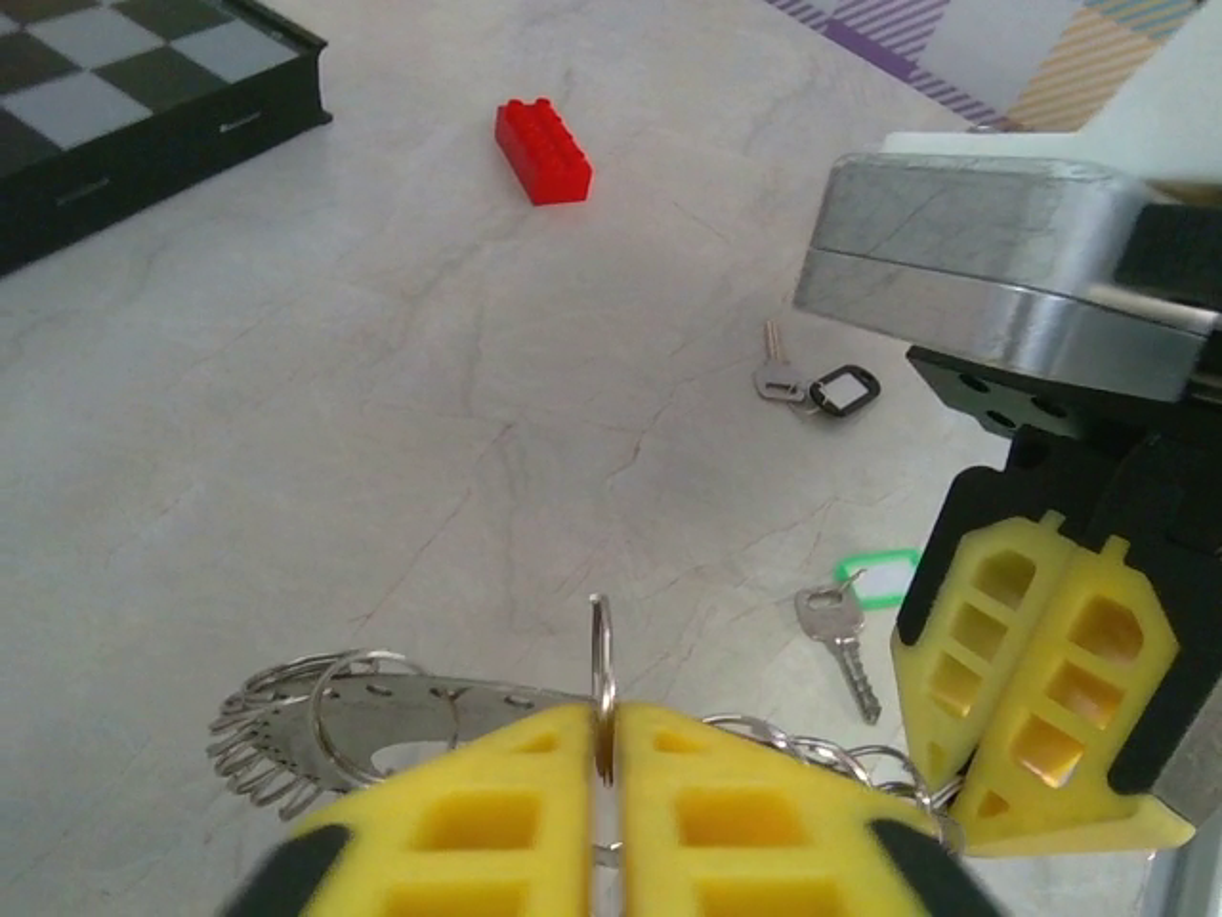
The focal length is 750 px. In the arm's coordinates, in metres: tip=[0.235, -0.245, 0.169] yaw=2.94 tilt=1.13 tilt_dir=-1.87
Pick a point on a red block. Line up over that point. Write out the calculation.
Red block: at (554, 170)
Where the gripper would land: (490, 913)
Offset right in the picture: about 0.002 m
Offset up in the picture: about 0.327 m
Picture right, in the arm's axes = (cos(yaw), sin(yaw)) = (cos(2.94), sin(2.94)) = (-0.980, 0.200)
Picture up, in the arm's axes = (-sin(yaw), cos(yaw)) = (-0.200, -0.980)
Move = offset right * picture right + offset up * picture up = 0.002 * (-0.980, 0.200) + 0.327 * (-0.200, -0.980) = (-0.067, -0.320) m
Target = tip + move = (0.235, -0.245) + (-0.067, -0.320) = (0.168, -0.565) m
Length of the move = sqrt((-0.067)^2 + (-0.320)^2) = 0.327 m
Lined up before the move (within 0.02 m)? 0.327 >= 0.02, so no
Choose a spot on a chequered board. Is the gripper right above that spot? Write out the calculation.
Chequered board: at (90, 67)
Where the gripper would land: (490, 913)
Offset right in the picture: about -0.205 m
Offset up in the picture: about 0.304 m
Picture right, in the arm's axes = (cos(yaw), sin(yaw)) = (cos(2.94), sin(2.94)) = (-0.980, 0.200)
Picture up, in the arm's axes = (-sin(yaw), cos(yaw)) = (-0.200, -0.980)
Move = offset right * picture right + offset up * picture up = -0.205 * (-0.980, 0.200) + 0.304 * (-0.200, -0.980) = (0.140, -0.339) m
Target = tip + move = (0.235, -0.245) + (0.140, -0.339) = (0.375, -0.584) m
Length of the move = sqrt(0.140^2 + (-0.339)^2) = 0.367 m
Lined up (within 0.02 m)? 0.367 >= 0.02, so no
